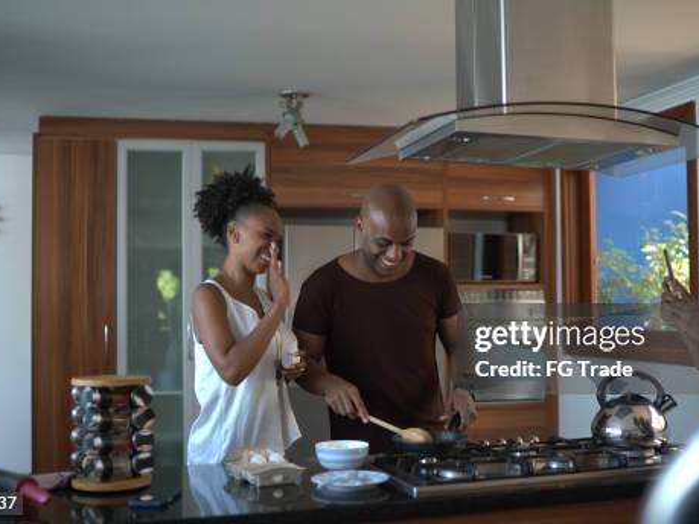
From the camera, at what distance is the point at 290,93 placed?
13.6 ft

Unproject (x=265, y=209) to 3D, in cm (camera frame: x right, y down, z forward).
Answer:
(-23, -14, 219)

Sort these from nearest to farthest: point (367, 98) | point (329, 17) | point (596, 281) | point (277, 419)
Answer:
1. point (277, 419)
2. point (329, 17)
3. point (367, 98)
4. point (596, 281)

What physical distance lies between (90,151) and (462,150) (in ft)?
9.97

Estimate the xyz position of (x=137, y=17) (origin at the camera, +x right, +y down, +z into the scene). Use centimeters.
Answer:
(-79, -92, 302)

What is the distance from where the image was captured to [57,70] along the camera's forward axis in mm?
3743

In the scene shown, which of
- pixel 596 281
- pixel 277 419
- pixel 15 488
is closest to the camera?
pixel 15 488

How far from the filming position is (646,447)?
6.48 ft

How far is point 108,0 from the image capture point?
9.30 feet

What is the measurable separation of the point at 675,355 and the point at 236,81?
8.30 ft

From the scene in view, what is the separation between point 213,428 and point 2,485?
0.58 m

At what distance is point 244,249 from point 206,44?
1.53 metres

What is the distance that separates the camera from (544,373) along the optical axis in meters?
5.46

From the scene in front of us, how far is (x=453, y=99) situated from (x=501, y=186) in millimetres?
996

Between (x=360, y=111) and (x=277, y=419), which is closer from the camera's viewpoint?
(x=277, y=419)

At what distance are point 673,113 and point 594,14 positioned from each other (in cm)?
230

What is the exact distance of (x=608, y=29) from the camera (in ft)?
6.99

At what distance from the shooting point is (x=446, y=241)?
5.02 metres

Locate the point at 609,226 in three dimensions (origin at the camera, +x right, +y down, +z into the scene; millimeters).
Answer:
(1627, -224, 4946)

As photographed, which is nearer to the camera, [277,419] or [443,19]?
[277,419]

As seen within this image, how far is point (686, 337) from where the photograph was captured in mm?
1681

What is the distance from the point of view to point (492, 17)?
209 cm

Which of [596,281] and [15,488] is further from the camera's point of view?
[596,281]
